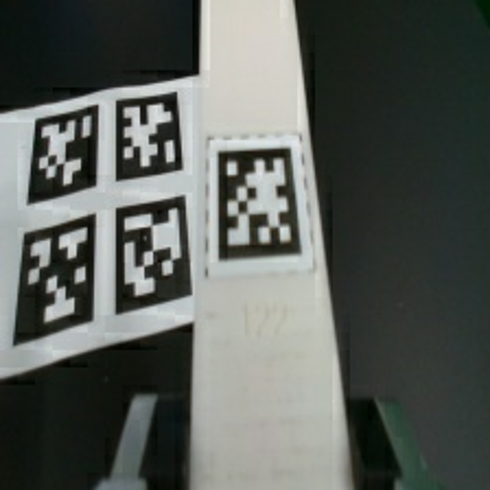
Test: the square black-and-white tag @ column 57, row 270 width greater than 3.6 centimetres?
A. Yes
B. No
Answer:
A.
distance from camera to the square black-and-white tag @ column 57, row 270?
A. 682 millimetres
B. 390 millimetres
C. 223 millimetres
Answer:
C.
